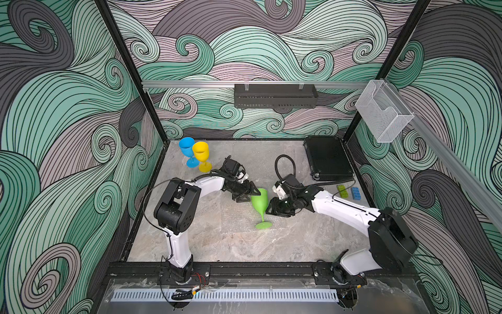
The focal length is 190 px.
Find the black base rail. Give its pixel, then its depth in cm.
(262, 270), 76.4 cm
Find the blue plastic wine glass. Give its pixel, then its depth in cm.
(186, 144), 99.2 cm
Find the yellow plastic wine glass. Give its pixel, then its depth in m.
(200, 149), 1.020 m
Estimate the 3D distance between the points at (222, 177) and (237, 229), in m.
0.320
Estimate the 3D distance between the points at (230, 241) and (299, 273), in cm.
30.4
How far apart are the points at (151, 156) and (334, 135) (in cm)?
116.3
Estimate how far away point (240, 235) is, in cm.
85.3
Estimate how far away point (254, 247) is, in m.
0.819
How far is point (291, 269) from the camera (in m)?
0.767
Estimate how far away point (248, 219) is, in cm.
89.8
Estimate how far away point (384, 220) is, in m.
0.483
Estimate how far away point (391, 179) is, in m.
0.899
